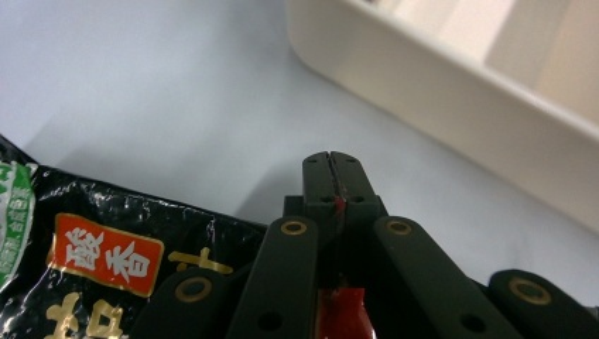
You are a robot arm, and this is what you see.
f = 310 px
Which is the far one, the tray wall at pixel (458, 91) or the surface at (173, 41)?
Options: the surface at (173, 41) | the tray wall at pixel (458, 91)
the surface at (173, 41)
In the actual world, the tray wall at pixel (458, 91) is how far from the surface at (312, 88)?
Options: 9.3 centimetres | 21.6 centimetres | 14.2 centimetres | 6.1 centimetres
6.1 centimetres
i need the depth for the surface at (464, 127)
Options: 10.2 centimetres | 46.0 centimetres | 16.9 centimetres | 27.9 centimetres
10.2 centimetres
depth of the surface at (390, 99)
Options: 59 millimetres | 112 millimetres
112 millimetres
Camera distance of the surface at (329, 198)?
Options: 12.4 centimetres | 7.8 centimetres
7.8 centimetres
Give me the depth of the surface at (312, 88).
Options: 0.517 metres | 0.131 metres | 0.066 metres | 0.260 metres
0.131 metres
